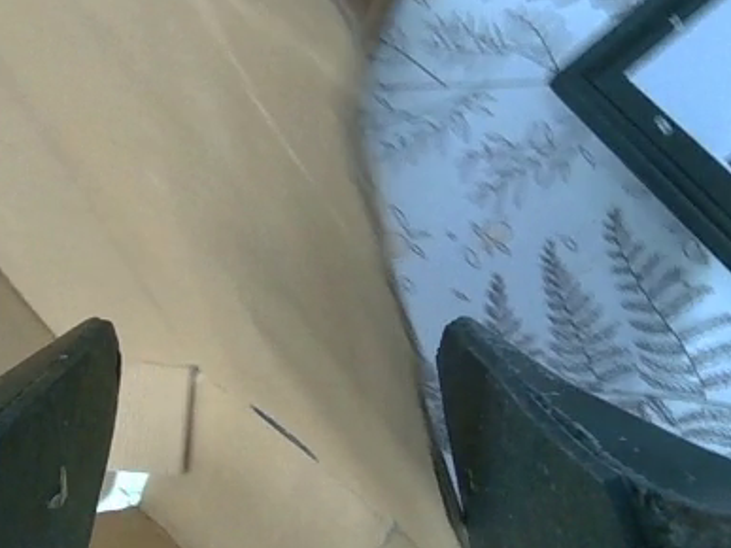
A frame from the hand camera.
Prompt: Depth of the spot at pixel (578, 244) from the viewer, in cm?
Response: 24

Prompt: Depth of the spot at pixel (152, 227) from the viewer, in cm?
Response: 20

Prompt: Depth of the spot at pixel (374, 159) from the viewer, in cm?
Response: 28

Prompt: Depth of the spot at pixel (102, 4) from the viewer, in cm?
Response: 14

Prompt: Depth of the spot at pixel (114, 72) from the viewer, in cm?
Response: 15

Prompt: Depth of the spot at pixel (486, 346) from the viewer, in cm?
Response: 13

